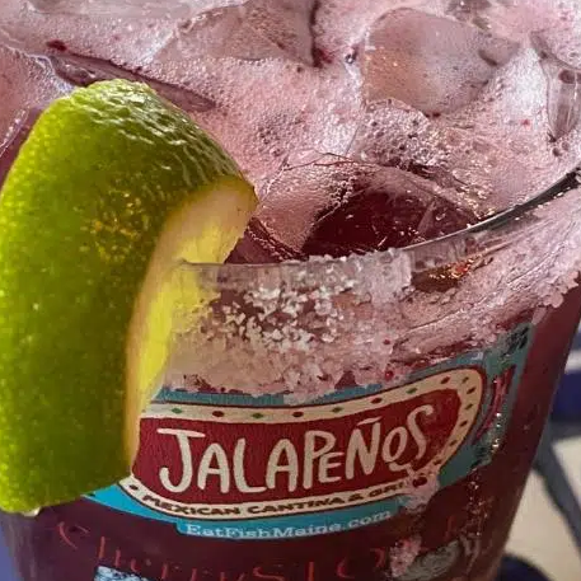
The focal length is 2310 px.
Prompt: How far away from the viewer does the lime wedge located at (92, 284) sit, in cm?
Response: 23.7

